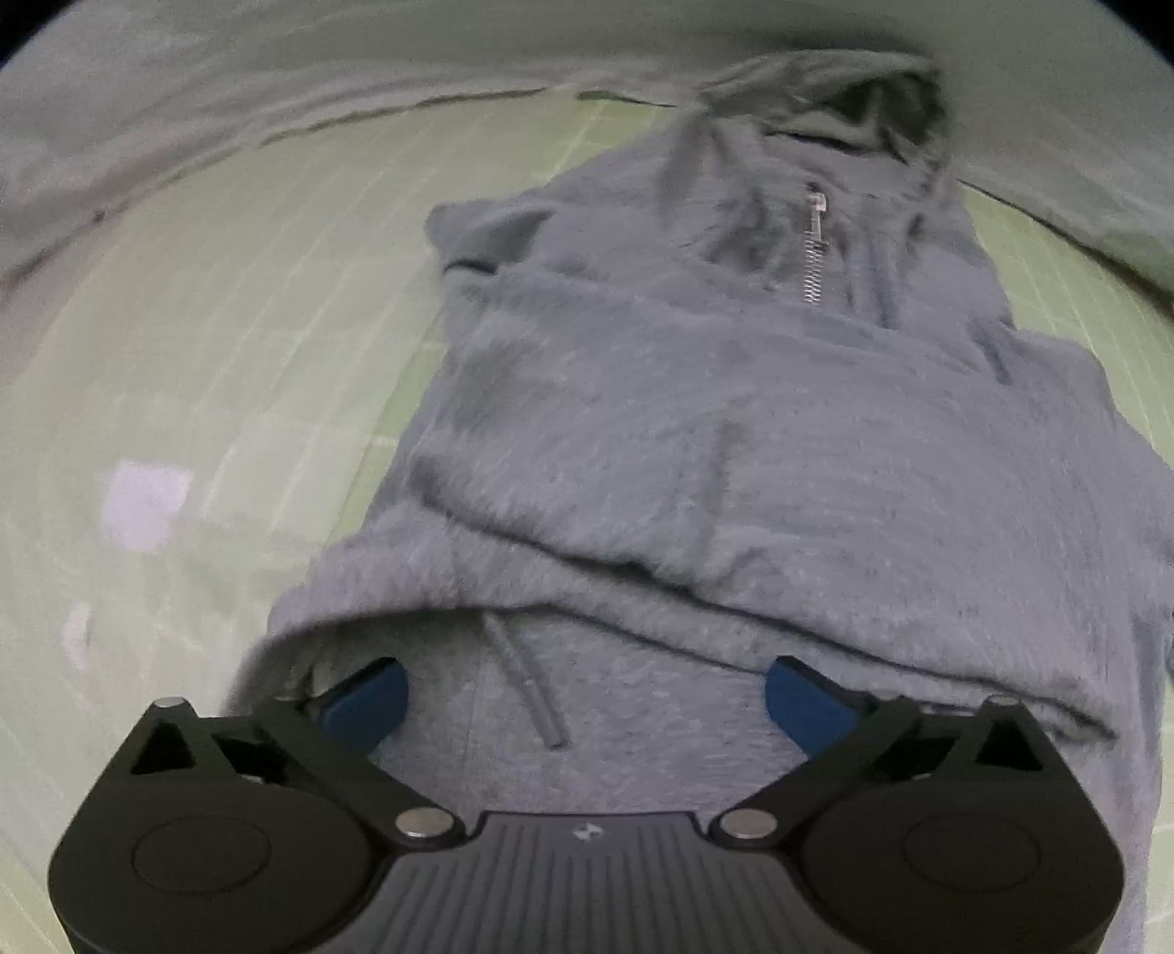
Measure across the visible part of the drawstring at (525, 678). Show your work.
Actual size ≈ 4.3 cm
Endpoints: (491, 611), (562, 749)
Size in pixels = √((562 − 491)² + (749 − 611)²) = 155 px
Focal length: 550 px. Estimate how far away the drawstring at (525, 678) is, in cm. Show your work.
Distance = focal length × actual size ÷ size in pixels = 550 × 4.3 ÷ 155 = 15.3 cm
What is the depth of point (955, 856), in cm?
4.5
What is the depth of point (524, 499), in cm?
15.7
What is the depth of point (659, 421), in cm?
17.6
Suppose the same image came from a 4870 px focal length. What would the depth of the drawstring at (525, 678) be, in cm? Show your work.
Distance = focal length × actual size ÷ size in pixels = 4870 × 4.3 ÷ 155 = 135.1 cm
